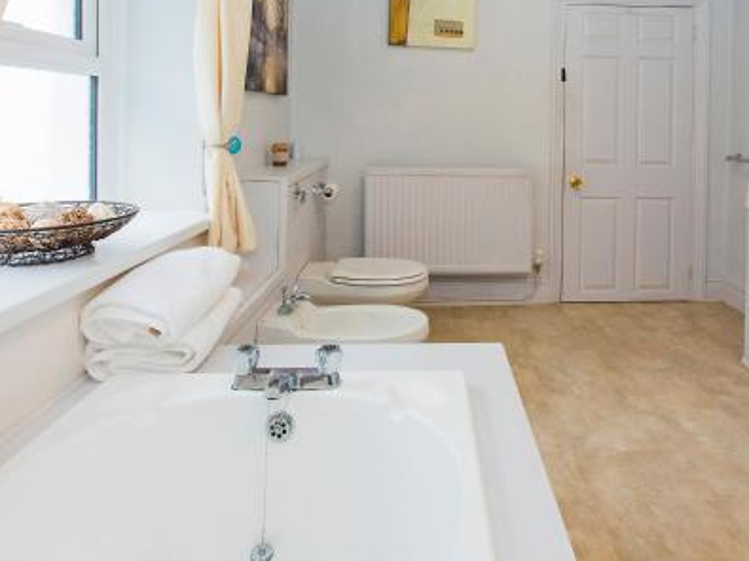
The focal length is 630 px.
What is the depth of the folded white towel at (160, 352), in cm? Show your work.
Edge pixels: (84, 363), (241, 304)
True size ≈ 35.5 cm
Size in the image = √((241 − 84)² + (363 − 304)²) = 168 px
Depth = focal length × true size ÷ size in the image = 630 × 35.5 ÷ 168 = 133.1 cm
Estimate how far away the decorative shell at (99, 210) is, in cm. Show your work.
Edge pixels: (86, 210), (114, 210)
True size ≈ 6.6 cm
Size in the image = 114 − 86 = 28 px
Depth = focal length × true size ÷ size in the image = 630 × 6.6 ÷ 28 = 148.5 cm
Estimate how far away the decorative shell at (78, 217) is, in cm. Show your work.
Edge pixels: (57, 220), (94, 215)
True size ≈ 8.0 cm
Size in the image = √((94 − 57)² + (220 − 215)²) = 37 px
Depth = focal length × true size ÷ size in the image = 630 × 8.0 ÷ 37 = 136.2 cm
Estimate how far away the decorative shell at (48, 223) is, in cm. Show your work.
Edge pixels: (30, 226), (62, 223)
True size ≈ 6.7 cm
Size in the image = √((62 − 30)² + (226 − 223)²) = 32 px
Depth = focal length × true size ÷ size in the image = 630 × 6.7 ÷ 32 = 131.9 cm
